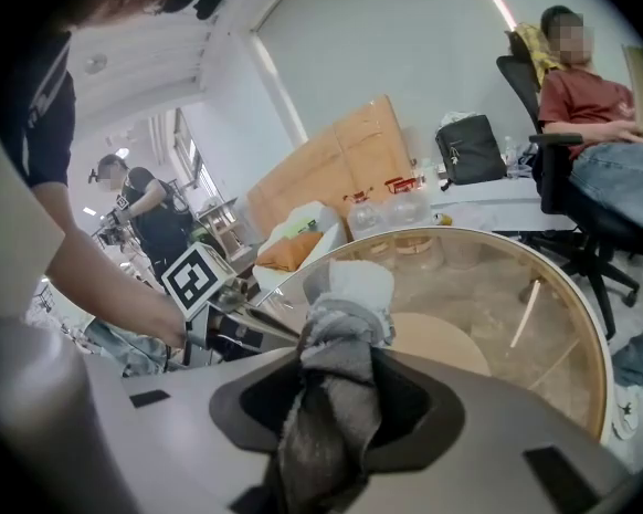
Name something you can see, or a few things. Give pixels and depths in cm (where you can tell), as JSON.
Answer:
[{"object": "office chair", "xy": [552, 171]}, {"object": "plate", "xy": [359, 279], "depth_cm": 11.5}, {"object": "bunched grey cloth", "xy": [338, 359]}]

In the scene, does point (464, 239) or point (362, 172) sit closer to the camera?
point (464, 239)

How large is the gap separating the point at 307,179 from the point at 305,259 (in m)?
0.83

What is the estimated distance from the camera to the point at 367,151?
1.07m

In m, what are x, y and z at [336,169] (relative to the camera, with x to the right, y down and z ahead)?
(0.117, -0.727, 1.305)

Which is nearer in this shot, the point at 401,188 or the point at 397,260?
the point at 397,260

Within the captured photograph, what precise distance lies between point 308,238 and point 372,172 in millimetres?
690

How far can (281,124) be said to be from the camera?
5.044ft

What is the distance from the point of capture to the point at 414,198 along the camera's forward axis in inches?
31.64

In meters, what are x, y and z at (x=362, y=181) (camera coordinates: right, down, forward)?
(0.310, -0.578, 1.199)

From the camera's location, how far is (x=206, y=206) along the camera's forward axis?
246.3 centimetres

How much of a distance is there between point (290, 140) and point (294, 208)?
73.0cm

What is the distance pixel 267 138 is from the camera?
5.623 feet

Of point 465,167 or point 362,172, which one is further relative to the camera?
point 362,172

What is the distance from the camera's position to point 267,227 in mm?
2340

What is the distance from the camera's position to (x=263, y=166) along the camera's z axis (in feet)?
6.35

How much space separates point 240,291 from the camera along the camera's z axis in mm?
239

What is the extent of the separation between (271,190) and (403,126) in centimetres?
157.6
